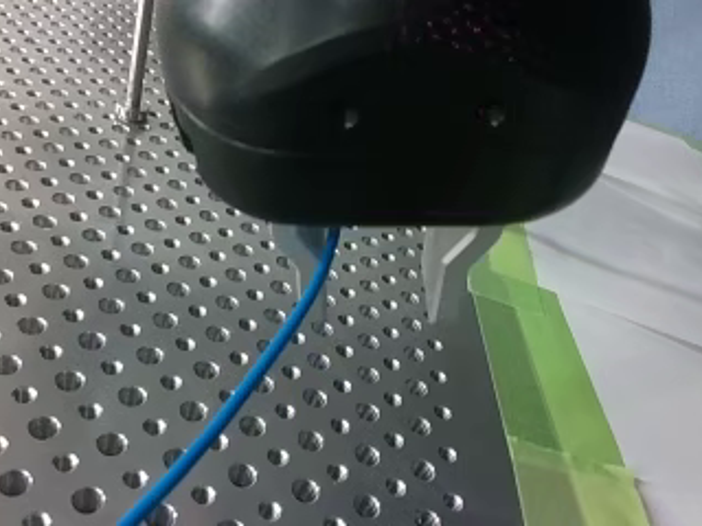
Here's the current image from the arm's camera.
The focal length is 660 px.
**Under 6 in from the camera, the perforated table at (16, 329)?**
Nope.

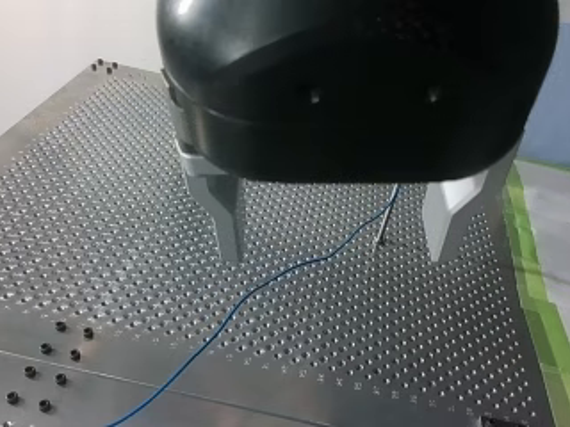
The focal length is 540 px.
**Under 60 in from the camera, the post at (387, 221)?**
Yep.

